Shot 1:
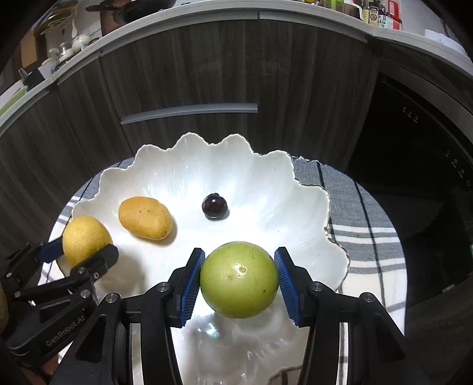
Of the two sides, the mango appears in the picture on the left.
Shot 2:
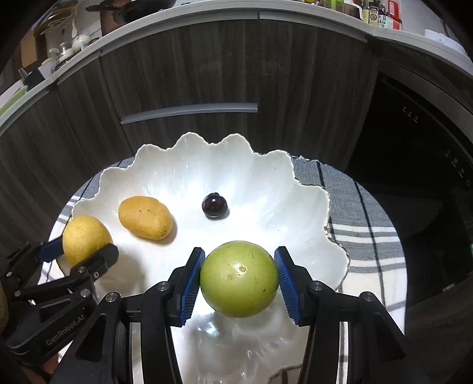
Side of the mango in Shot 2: left.
